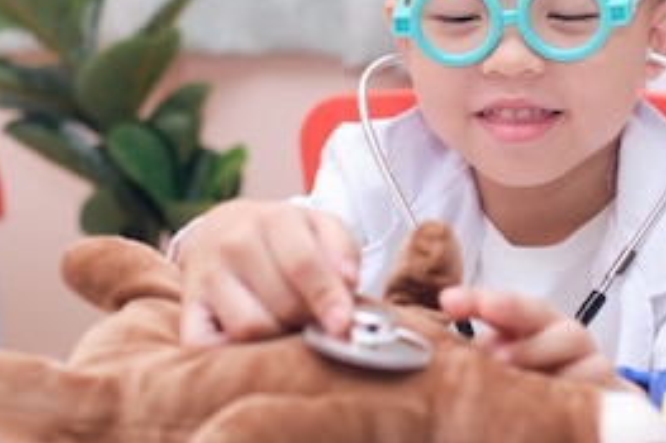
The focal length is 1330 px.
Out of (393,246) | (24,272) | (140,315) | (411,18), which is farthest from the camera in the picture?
(24,272)

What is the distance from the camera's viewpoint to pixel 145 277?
0.55 meters

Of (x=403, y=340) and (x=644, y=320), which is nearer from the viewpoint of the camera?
(x=403, y=340)

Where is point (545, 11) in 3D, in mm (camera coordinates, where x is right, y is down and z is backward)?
(106, -105, -659)

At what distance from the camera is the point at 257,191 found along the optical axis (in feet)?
5.98

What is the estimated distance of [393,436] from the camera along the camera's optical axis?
17.0 inches

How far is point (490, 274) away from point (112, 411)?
45cm

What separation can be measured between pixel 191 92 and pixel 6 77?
21 centimetres

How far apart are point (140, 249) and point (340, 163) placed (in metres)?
0.34

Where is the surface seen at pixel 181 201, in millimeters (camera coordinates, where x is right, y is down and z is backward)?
(-173, -23, -1520)

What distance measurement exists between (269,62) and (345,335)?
1.34 metres

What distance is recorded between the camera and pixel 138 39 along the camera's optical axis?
4.92 feet

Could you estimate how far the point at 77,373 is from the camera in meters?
0.46

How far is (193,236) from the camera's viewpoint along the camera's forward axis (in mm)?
569

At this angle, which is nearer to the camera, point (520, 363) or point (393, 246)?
point (520, 363)

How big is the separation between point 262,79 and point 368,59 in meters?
0.21

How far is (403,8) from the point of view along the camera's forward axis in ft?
2.31

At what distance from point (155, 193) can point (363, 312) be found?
3.39 feet

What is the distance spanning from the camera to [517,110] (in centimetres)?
70

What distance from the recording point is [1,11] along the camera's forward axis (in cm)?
155

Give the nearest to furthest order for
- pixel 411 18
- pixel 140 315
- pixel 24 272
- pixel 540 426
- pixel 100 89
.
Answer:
pixel 540 426
pixel 140 315
pixel 411 18
pixel 100 89
pixel 24 272

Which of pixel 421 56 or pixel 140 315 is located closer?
pixel 140 315

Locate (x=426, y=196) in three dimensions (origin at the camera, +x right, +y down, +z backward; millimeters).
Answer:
(62, -17, -879)
